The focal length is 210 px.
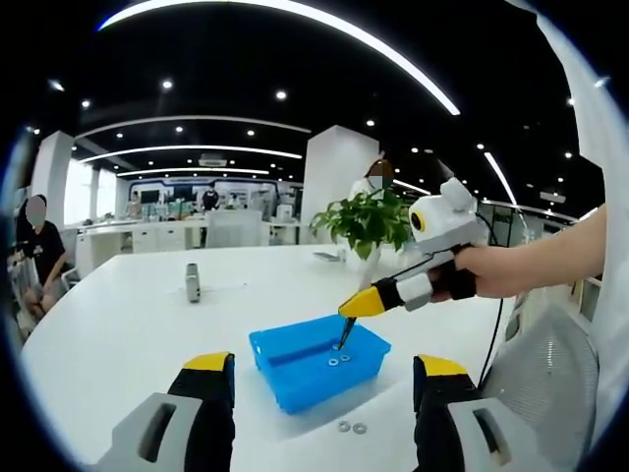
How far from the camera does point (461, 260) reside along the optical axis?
181 millimetres

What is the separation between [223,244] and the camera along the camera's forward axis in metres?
1.545

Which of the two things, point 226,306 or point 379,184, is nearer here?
point 226,306

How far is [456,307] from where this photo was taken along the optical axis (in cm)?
51.1

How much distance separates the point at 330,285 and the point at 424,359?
1.814 ft

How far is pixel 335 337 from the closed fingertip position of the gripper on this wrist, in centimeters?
24.7

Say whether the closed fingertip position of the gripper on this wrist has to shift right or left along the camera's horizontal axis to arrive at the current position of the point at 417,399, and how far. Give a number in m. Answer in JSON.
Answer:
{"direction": "right", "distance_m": 0.041}

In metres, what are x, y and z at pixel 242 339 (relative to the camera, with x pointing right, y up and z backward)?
(-0.148, -0.149, -0.327)

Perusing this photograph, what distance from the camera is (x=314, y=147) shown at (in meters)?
3.355

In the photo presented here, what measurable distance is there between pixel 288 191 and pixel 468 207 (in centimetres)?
522.6

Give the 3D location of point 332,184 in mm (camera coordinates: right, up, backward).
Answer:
(106, 1061, -2945)

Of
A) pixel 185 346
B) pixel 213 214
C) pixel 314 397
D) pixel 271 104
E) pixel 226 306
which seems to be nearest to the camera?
pixel 314 397

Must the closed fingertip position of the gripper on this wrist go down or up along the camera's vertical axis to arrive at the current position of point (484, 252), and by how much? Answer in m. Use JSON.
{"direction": "up", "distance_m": 0.063}

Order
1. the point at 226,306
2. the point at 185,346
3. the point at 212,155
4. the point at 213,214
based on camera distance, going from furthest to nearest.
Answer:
the point at 212,155 > the point at 213,214 > the point at 226,306 > the point at 185,346

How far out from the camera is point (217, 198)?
4.563m

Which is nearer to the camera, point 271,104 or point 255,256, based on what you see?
point 255,256

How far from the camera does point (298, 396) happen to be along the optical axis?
18.4 centimetres

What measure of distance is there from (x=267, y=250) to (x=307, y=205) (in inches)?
104.09

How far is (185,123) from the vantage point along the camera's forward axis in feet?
8.616

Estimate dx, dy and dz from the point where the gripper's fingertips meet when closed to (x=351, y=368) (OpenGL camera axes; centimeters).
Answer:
(2.7, -7.6, -10.6)

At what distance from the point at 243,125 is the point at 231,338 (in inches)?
167.00

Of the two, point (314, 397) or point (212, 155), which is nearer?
point (314, 397)

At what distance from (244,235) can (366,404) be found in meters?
1.657

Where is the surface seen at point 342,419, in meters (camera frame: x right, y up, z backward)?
(0.020, -0.192, -0.188)

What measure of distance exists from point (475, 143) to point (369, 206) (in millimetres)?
3464

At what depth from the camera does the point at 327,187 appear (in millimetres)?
3037

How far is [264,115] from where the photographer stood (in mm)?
2869
